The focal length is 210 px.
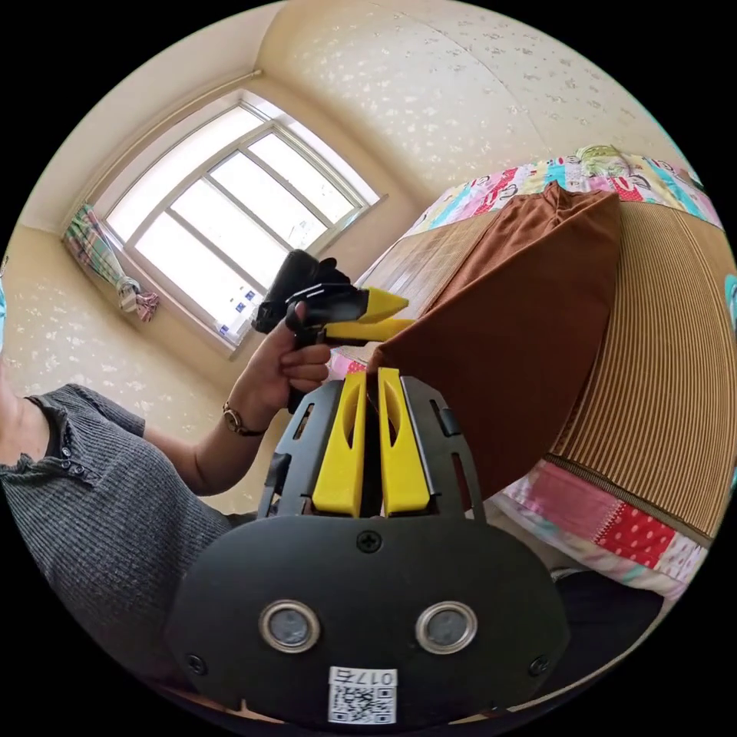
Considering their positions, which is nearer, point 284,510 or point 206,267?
point 284,510

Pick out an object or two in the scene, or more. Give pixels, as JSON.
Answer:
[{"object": "brown garment", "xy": [522, 322]}, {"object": "window", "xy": [230, 223]}, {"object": "patchwork bedding", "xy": [614, 530]}]

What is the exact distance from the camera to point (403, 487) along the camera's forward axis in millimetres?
63

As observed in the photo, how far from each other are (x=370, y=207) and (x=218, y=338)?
1713 millimetres

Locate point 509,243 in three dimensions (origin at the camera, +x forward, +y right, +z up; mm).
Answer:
(492, 422, 402)

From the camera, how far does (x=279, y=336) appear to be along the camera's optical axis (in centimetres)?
19.8

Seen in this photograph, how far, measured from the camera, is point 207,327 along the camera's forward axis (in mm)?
1384

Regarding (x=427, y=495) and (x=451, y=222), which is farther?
(x=451, y=222)

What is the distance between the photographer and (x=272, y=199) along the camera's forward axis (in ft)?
4.584

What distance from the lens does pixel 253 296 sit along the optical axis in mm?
1542

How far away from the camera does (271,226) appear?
147.3 centimetres

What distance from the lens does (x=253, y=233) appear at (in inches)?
56.35

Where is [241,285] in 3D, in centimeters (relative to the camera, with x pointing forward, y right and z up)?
(149.2, -105.3, 74.9)

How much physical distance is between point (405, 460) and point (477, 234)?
0.916 meters

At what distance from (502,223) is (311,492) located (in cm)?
91.3

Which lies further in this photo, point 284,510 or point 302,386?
point 302,386

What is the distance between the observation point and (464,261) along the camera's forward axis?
61.4 centimetres

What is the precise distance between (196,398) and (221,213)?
5.103 feet
